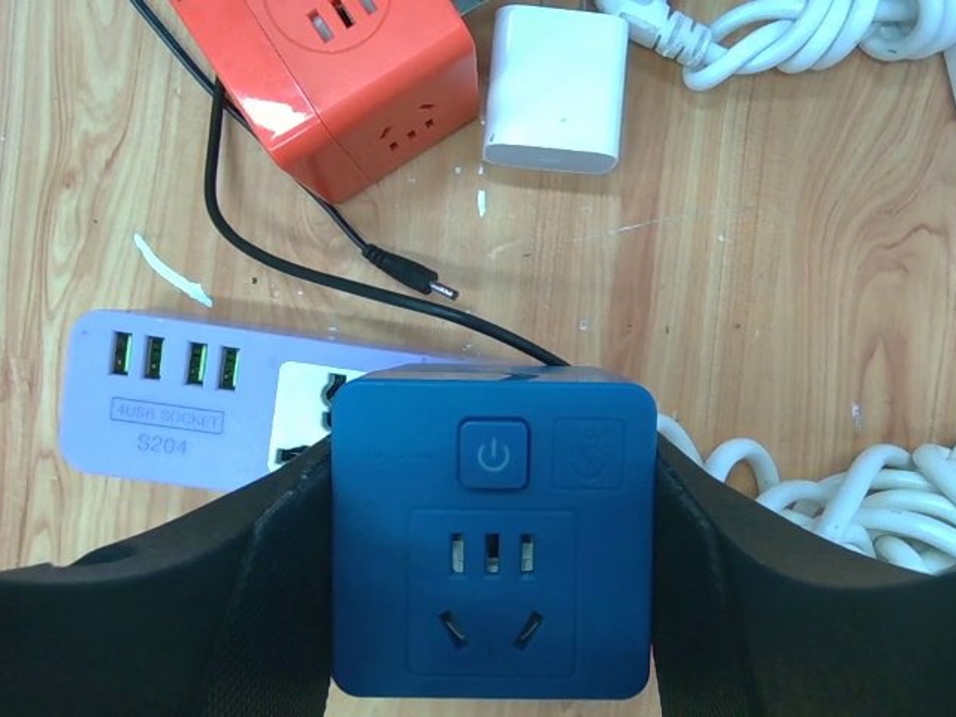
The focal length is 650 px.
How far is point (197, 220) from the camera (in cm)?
21.4
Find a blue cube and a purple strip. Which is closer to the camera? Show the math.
Blue cube: at (492, 493), depth ≈ 11.4 cm
Purple strip: at (174, 404), depth ≈ 18.6 cm
Depths: 11.4 < 18.6
Closer to the camera: blue cube
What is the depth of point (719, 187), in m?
0.222
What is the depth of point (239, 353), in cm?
18.7
